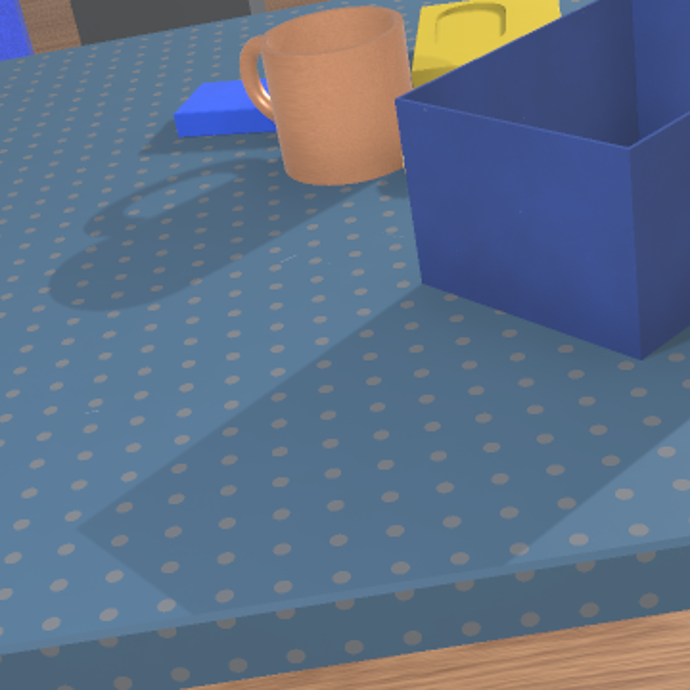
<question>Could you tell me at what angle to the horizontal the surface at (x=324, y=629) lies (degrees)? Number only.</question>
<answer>90</answer>
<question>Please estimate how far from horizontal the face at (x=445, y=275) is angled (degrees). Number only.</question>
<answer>90</answer>
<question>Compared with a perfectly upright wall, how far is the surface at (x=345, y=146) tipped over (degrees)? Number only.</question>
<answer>1</answer>
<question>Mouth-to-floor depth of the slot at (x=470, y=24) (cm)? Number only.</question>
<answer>0.3</answer>
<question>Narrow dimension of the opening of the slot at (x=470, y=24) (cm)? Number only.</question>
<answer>4.3</answer>
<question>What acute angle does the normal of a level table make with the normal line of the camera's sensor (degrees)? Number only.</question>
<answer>60</answer>
